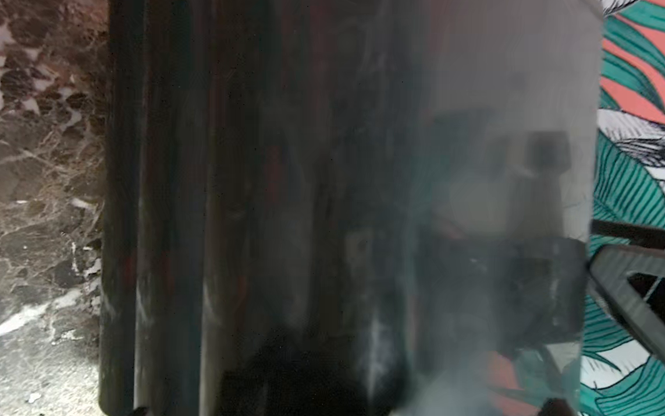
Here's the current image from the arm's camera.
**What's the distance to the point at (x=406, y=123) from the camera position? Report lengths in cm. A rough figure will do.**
Approx. 9cm.

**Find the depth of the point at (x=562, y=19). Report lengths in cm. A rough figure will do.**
Approx. 14cm.

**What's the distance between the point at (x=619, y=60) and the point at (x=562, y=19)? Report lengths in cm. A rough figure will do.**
Approx. 64cm.

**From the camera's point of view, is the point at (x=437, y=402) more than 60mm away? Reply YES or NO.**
YES.

